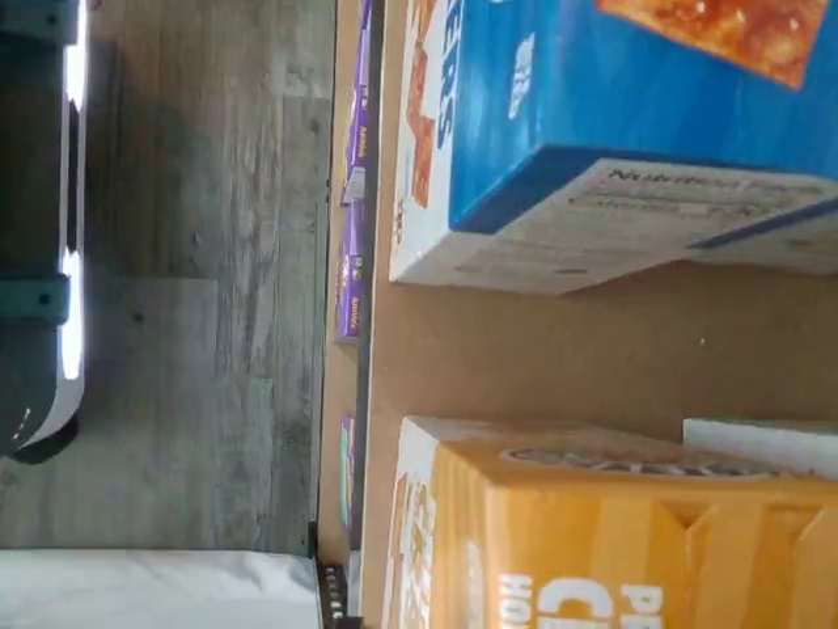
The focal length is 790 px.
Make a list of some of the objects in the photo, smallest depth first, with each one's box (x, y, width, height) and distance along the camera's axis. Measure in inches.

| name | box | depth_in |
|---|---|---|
| blue cracker box | [390, 0, 448, 294] | 4.8 |
| white box | [683, 418, 155, 62] | 10.3 |
| purple box | [335, 200, 29, 142] | 31.0 |
| purple box | [342, 0, 30, 204] | 31.3 |

